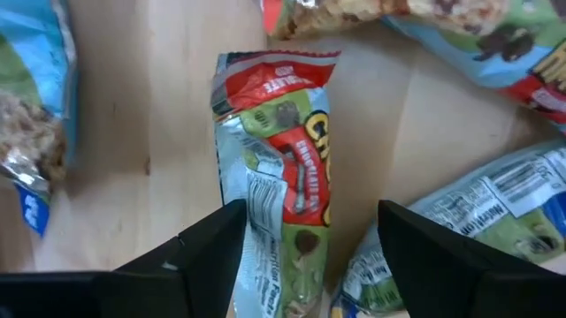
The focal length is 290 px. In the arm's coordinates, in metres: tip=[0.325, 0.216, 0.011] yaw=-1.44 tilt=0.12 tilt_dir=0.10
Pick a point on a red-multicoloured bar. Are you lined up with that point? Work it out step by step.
Red-multicoloured bar: pixel (279, 177)
Going straight down, the gripper lands at: (311, 211)
Gap right in the picture ≈ -0.013 m
Gap up in the picture ≈ 0.020 m
Picture right, in the arm's axes = (cos(yaw), sin(yaw)) = (cos(-1.44), sin(-1.44)) = (0.130, -0.991)
Picture up, in the arm's axes = (-sin(yaw), cos(yaw)) = (0.991, 0.130)
Move = gap right * picture right + gap up * picture up = -0.013 * (0.130, -0.991) + 0.020 * (0.991, 0.130) = (0.018, 0.015) m
Target = tip + move = (0.325, 0.216) + (0.018, 0.015) = (0.343, 0.231) m
Length of the move = sqrt(0.018^2 + 0.015^2) = 0.023 m
Lined up (within 0.02 m)? 0.023 >= 0.02, so no
